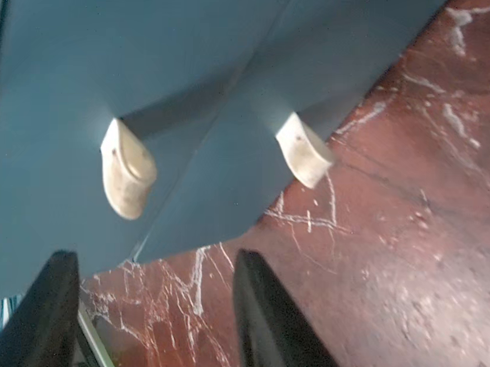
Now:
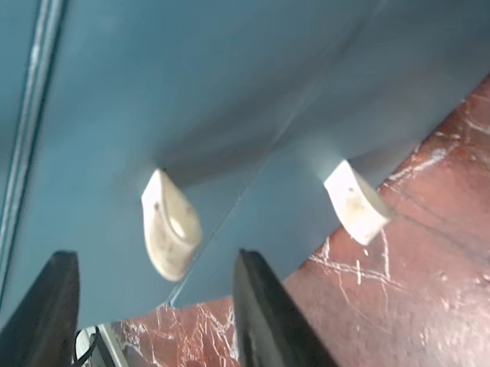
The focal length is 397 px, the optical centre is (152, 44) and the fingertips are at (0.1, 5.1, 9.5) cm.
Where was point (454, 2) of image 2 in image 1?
out of view
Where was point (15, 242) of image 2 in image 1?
out of view
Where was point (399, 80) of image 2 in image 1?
[342, 32]
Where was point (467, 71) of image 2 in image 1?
[402, 27]
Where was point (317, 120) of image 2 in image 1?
[266, 73]
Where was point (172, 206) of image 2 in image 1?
[128, 151]
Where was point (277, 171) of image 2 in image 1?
[232, 123]
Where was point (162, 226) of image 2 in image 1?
[120, 169]
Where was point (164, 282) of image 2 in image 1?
[123, 224]
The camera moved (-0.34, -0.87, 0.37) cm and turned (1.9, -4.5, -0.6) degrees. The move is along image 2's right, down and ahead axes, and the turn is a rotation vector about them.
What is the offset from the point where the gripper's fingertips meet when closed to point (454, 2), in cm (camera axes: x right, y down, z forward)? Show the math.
Match in image 1: out of view, so can't triangulate
Depth by eye ~ 10.4 cm
Right of the camera = (x - centre x) * depth / focal length = (454 - 152) * 10.4 / 397 = 7.9 cm
Down from the camera = (y - centre y) * depth / focal length = (2 - 44) * 10.4 / 397 = -1.1 cm
From the fingertips = (right, down, depth) - fingertips = (7.9, -1.1, 10.4) - (0.1, 5.1, 9.5) = (7.8, -6.2, 0.9) cm
Would closing now pinch that exact spot? no
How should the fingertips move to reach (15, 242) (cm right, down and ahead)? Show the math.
Match in image 1: out of view, so can't triangulate
Depth by eye ~ 10.9 cm
Right of the camera ~ -3.8 cm
Down from the camera ~ 5.1 cm
From the fingertips = (right, down, depth) - fingertips = (-3.8, 5.1, 10.9) - (0.1, 5.1, 9.5) = (-3.9, 0.0, 1.4) cm
Would closing now pinch that exact spot? maybe
